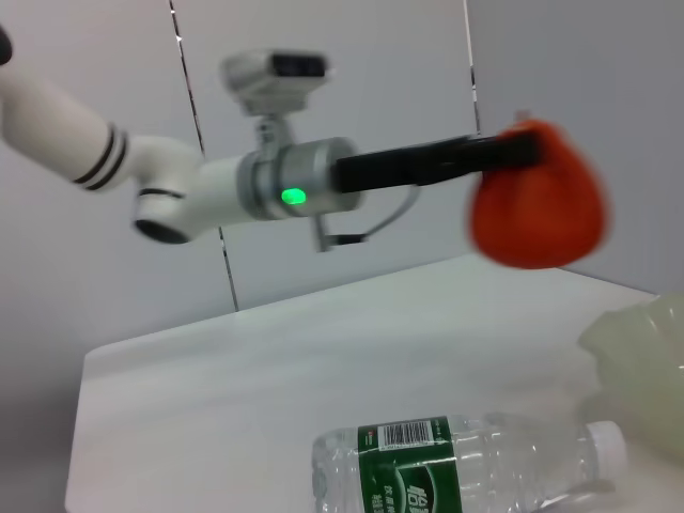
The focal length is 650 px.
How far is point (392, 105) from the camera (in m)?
0.888
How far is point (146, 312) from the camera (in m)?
0.830
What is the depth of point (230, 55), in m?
0.803
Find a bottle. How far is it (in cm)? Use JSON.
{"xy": [497, 462], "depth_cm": 35.5}
